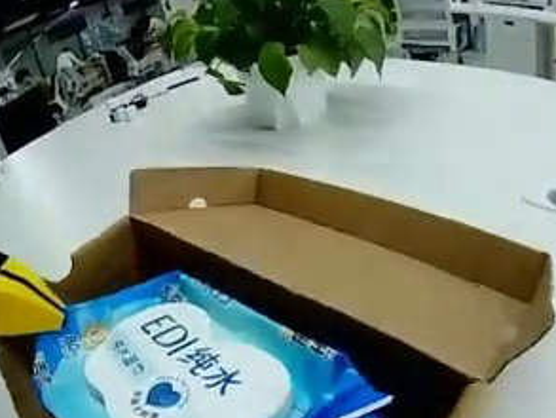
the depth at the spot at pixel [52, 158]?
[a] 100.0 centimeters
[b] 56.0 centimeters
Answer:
a
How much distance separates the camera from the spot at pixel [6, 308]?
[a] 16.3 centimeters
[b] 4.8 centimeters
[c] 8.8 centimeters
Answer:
a
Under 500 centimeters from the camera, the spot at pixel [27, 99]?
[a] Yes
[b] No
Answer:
a
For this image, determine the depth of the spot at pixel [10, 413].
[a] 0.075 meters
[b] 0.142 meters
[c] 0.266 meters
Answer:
c
